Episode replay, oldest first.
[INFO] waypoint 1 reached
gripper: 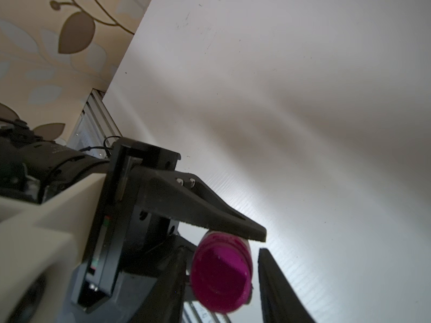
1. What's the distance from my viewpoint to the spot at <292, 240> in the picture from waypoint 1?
228 millimeters
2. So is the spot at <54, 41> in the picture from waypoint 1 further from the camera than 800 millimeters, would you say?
no
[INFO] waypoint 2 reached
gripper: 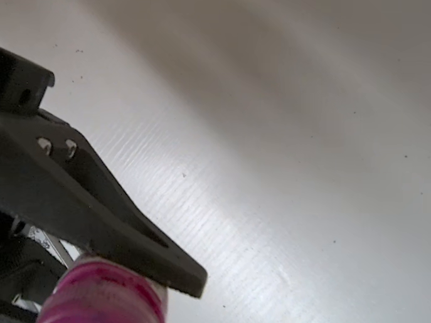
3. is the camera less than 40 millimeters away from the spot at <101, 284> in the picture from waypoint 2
no
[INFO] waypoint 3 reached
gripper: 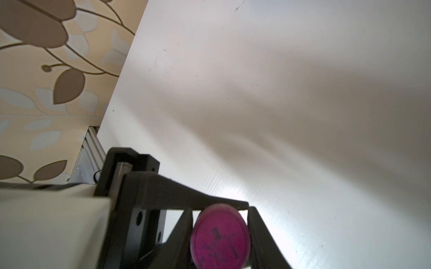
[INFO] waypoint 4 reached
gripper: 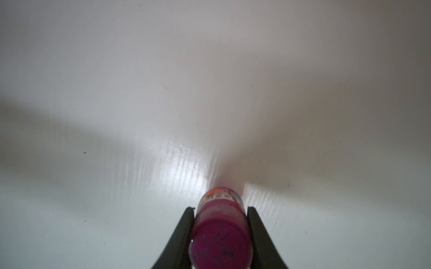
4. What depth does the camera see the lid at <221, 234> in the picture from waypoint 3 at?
70 millimeters
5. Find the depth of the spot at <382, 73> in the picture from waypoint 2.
247 millimeters
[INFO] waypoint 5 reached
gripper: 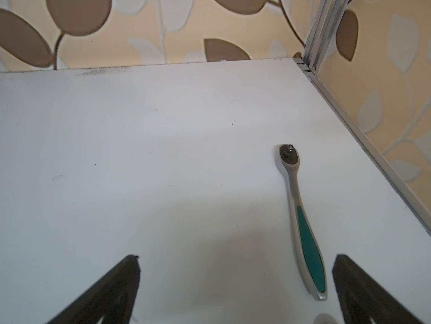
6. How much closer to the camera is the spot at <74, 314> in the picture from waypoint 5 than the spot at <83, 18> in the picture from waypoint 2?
241 millimeters
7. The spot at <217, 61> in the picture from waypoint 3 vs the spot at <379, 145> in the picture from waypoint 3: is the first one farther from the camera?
yes
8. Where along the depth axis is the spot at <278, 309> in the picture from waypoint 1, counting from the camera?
67 millimeters
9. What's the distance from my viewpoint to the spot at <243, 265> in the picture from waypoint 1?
92 millimeters
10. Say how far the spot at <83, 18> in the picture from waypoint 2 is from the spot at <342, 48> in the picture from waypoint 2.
179 millimeters
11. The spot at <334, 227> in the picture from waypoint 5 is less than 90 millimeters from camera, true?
no
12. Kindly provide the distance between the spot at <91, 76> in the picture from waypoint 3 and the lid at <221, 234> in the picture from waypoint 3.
573 millimeters
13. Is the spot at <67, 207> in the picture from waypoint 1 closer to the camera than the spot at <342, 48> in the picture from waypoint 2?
yes
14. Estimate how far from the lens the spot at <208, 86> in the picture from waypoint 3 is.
256 millimeters
